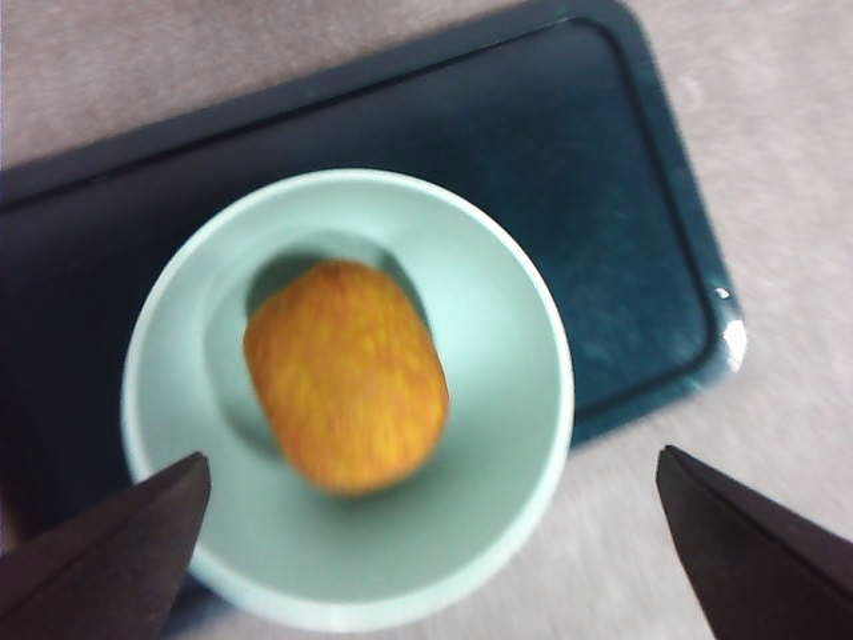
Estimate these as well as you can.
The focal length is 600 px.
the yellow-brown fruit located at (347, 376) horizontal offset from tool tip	2.7 centimetres to the left
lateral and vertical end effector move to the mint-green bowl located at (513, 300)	2.3 centimetres to the right, 1.0 centimetres up
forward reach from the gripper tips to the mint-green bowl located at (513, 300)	7.5 centimetres
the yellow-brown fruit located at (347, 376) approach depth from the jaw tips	5.4 centimetres
